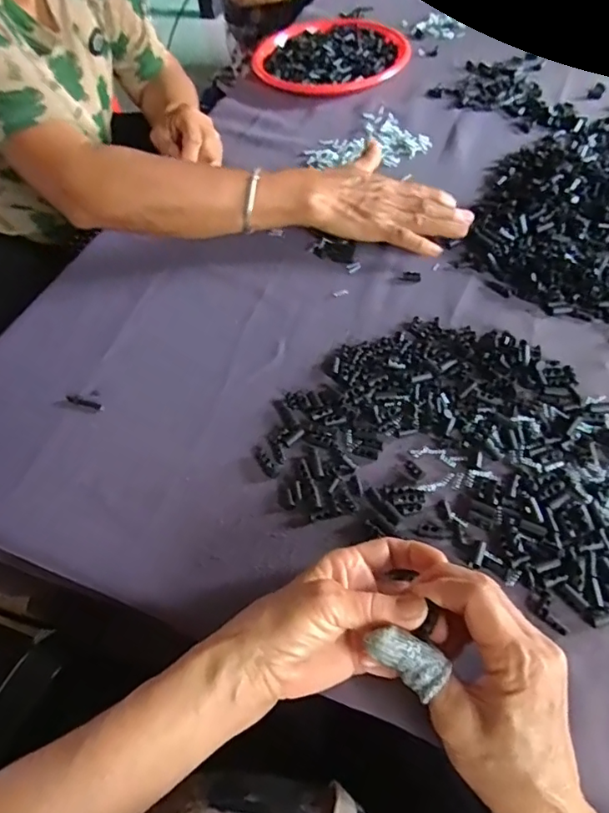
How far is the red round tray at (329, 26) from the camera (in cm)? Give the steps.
Endpoints: (251, 56), (411, 56)
Physical size ~ 24.1 cm
Size in pixels = 411 - 251 = 160 px
Focal length ~ 520 px
Distance = focal length * physical size / size in pixels = 520 * 24.1 / 160 = 78.3 cm
